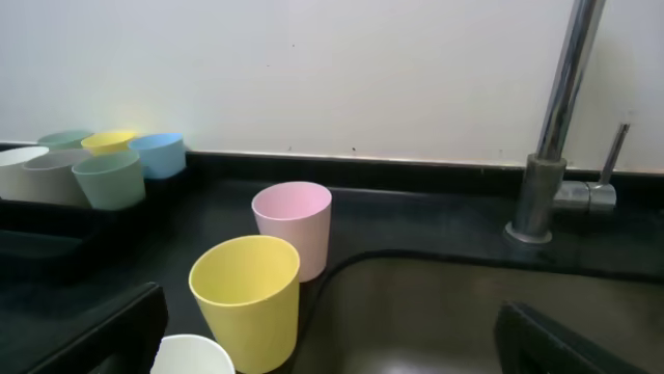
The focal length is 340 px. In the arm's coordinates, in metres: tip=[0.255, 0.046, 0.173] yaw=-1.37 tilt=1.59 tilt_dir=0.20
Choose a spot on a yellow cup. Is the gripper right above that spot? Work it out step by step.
Yellow cup: at (243, 275)
Where the gripper would land: below the image
Offset right in the image ≈ -0.082 m
Offset up in the image ≈ 0.143 m
Image right, in the arm's axes = (cos(yaw), sin(yaw)) = (cos(-1.37), sin(-1.37)) = (0.199, -0.980)
Image up, in the arm's axes = (-sin(yaw), cos(yaw)) = (0.980, 0.199)
Move = offset right · image right + offset up · image up = -0.082 · (0.199, -0.980) + 0.143 · (0.980, 0.199) = (0.124, 0.109) m
New position = tip + move = (0.255, 0.046) + (0.124, 0.109) = (0.379, 0.155) m
Length of the move = √(0.124² + 0.109²) = 0.165 m
Lined up (within 0.02 m)? 0.165 ≥ 0.02, so no
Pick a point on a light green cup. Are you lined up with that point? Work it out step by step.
Light green cup: at (109, 172)
Where the gripper would land: below the image
Offset right in the image ≈ -0.274 m
Offset up in the image ≈ 0.293 m
Image right, in the arm's axes = (cos(yaw), sin(yaw)) = (cos(-1.37), sin(-1.37)) = (0.199, -0.980)
Image up, in the arm's axes = (-sin(yaw), cos(yaw)) = (0.980, 0.199)
Move = offset right · image right + offset up · image up = -0.274 · (0.199, -0.980) + 0.293 · (0.980, 0.199) = (0.233, 0.327) m
New position = tip + move = (0.255, 0.046) + (0.233, 0.327) = (0.488, 0.373) m
Length of the move = √(0.233² + 0.327²) = 0.402 m
Lined up (within 0.02 m)? 0.402 ≥ 0.02, so no
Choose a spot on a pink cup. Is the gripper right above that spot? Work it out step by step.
Pink cup: at (292, 206)
Where the gripper would land: below the image
Offset right in the image ≈ -0.052 m
Offset up in the image ≈ 0.238 m
Image right, in the arm's axes = (cos(yaw), sin(yaw)) = (cos(-1.37), sin(-1.37)) = (0.199, -0.980)
Image up, in the arm's axes = (-sin(yaw), cos(yaw)) = (0.980, 0.199)
Move = offset right · image right + offset up · image up = -0.052 · (0.199, -0.980) + 0.238 · (0.980, 0.199) = (0.223, 0.098) m
New position = tip + move = (0.255, 0.046) + (0.223, 0.098) = (0.478, 0.144) m
Length of the move = √(0.223² + 0.098²) = 0.244 m
Lined up (within 0.02 m)? 0.244 ≥ 0.02, so no
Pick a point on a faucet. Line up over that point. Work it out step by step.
Faucet: at (550, 193)
Where the gripper would land: below the image
Offset right in the image ≈ 0.218 m
Offset up in the image ≈ 0.245 m
Image right, in the arm's axes = (cos(yaw), sin(yaw)) = (cos(-1.37), sin(-1.37)) = (0.199, -0.980)
Image up, in the arm's axes = (-sin(yaw), cos(yaw)) = (0.980, 0.199)
Move = offset right · image right + offset up · image up = 0.218 · (0.199, -0.980) + 0.245 · (0.980, 0.199) = (0.283, -0.165) m
New position = tip + move = (0.255, 0.046) + (0.283, -0.165) = (0.538, -0.119) m
Length of the move = √(0.283² + (-0.165)²) = 0.328 m
Lined up to begin with (within 0.02 m)? 0.328 ≥ 0.02, so no
